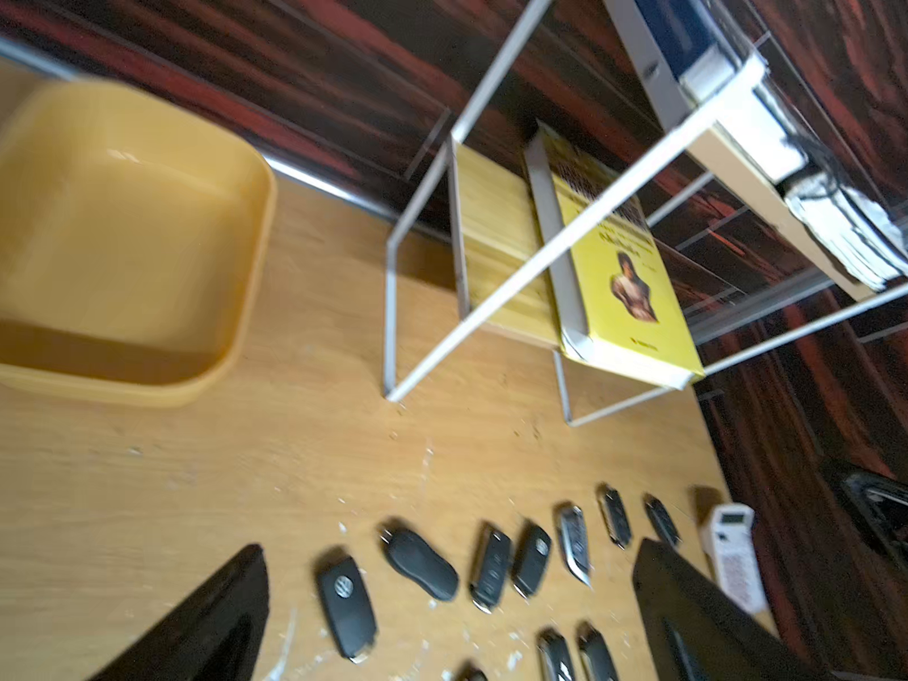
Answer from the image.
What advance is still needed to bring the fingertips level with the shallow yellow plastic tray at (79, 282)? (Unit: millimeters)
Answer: Roughly 234 mm.
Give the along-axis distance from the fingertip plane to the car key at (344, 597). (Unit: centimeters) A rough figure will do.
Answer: Roughly 12 cm.
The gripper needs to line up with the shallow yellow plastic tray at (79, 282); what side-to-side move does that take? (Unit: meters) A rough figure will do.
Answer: Left by 0.30 m.
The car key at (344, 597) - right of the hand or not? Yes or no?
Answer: No.
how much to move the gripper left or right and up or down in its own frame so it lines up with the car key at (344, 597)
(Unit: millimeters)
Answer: Left by 81 mm, down by 216 mm.
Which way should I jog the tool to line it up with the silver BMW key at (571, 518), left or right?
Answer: Right.
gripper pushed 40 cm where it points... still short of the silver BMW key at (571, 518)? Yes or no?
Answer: No.
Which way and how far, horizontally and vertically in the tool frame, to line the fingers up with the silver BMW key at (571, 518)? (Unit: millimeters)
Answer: Right by 152 mm, down by 302 mm.
